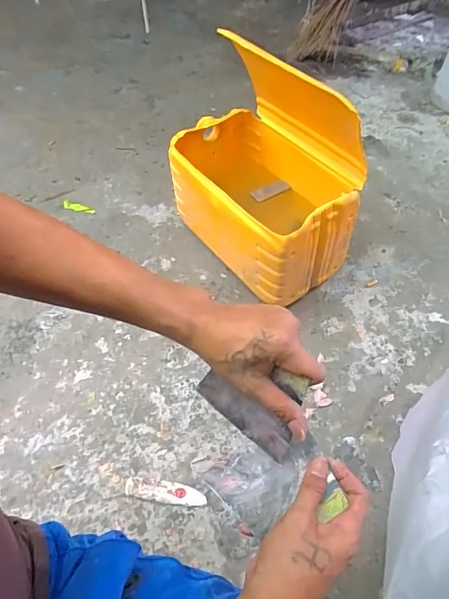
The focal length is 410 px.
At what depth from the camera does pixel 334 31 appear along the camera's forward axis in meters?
1.567

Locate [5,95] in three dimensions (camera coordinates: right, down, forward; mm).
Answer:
(-748, -699, 1497)

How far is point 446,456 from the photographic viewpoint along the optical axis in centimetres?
53.4

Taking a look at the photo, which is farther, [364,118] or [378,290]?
[364,118]

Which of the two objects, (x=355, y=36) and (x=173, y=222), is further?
(x=355, y=36)

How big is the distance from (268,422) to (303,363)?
0.079 meters

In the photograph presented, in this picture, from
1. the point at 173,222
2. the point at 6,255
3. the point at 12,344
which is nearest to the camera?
the point at 6,255

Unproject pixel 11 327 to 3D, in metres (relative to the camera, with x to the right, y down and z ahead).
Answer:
(-0.449, 0.060, 0.909)

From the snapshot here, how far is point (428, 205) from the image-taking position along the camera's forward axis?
3.724ft

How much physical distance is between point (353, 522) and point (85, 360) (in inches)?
25.54

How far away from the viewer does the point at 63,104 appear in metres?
1.446

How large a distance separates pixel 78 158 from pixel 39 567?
1.137 meters

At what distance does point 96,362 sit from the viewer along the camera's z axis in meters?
0.850

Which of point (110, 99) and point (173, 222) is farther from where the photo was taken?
point (110, 99)

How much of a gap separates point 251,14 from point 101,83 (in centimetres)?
96.2

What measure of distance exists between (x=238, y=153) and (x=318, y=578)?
3.024ft

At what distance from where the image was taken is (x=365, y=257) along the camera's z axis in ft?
3.313

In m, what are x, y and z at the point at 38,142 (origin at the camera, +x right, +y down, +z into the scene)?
(-0.558, -0.473, 1.305)

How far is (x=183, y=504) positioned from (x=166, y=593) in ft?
1.152

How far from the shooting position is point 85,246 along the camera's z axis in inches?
14.45

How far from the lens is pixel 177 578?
35.7 centimetres

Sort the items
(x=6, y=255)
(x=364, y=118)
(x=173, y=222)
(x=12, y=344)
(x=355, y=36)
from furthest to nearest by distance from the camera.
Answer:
(x=355, y=36) > (x=364, y=118) > (x=173, y=222) > (x=12, y=344) > (x=6, y=255)

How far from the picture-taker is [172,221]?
43.45 inches
